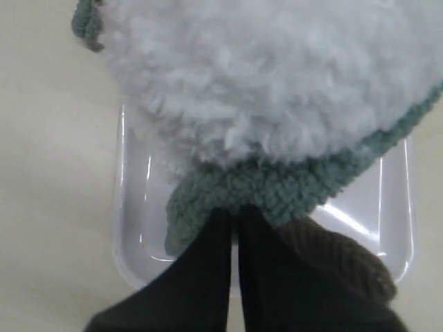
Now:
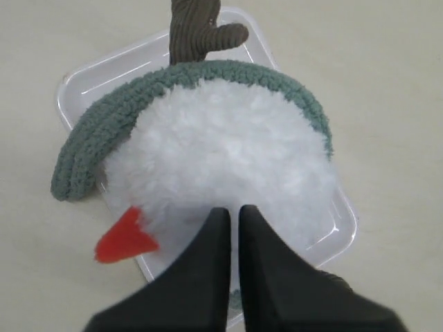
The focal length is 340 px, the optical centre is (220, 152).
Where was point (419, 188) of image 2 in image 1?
out of view
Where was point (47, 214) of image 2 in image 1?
[38, 119]
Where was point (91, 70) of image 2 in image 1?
out of view
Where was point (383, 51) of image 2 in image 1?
out of view
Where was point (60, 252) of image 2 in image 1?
[52, 167]
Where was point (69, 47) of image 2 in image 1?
out of view
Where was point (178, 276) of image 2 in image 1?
on the gripper
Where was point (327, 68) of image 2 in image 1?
out of view
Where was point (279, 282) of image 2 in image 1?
on the gripper
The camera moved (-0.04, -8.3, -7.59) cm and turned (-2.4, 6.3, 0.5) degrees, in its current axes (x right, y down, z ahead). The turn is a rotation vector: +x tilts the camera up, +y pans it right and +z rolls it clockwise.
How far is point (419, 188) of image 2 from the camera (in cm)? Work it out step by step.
Same point in image 1: out of view, so can't triangulate
Depth by eye ≈ 35.3 cm
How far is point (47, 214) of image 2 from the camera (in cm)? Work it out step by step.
Same point in image 1: (38, 119)
Lens distortion: small
With the camera's turn undone = (38, 119) rotated by (2.4, -6.3, -0.5) degrees = (-15, 104)
Parallax in y = 104 - 214 = -110 px
Pixels from centre = 104 - 152 = -48 px
Depth = (focal length * move down - pixels from centre * move ahead) / parallax = (340 * (-8.3) - (-48) * (-7.59)) / (-110) = (-2822 - 364.32) / (-110) = -3186.32 / (-110) = 29.0 cm
